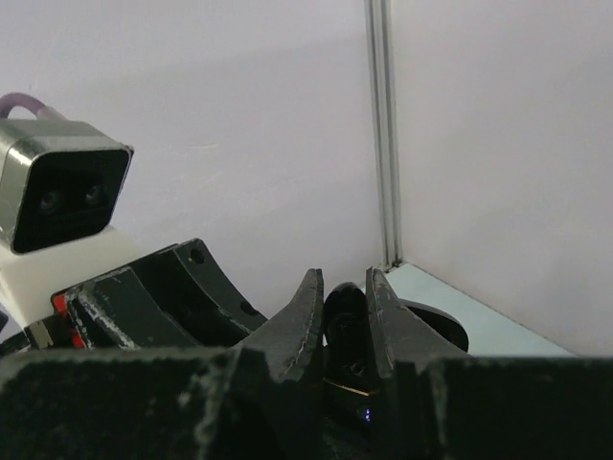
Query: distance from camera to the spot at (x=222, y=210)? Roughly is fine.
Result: Close to 0.67 m.
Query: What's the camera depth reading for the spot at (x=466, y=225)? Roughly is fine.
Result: The camera is 0.69 m from the spot at (x=466, y=225).
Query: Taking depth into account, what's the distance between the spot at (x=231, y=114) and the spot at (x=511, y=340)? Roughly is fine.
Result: ~0.55 m
